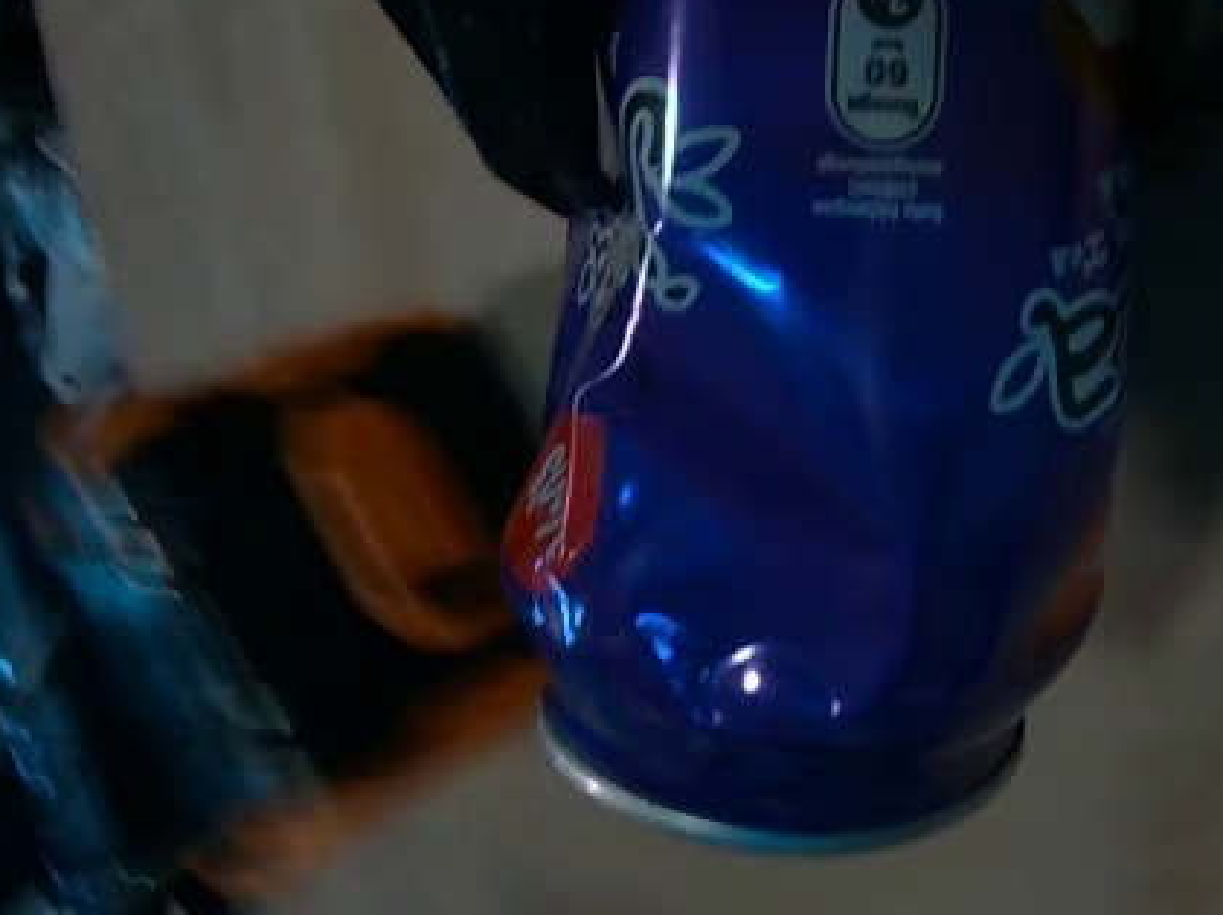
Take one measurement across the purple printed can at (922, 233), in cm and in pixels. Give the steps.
Physical span ~ 3.7 cm
Opposite edges: (597, 215), (1125, 245)
Span in the image = sqrt((1125 - 597)**2 + (245 - 215)**2) = 529 px
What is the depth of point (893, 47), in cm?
7.2
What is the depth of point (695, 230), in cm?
7.4
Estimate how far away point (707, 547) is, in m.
0.075
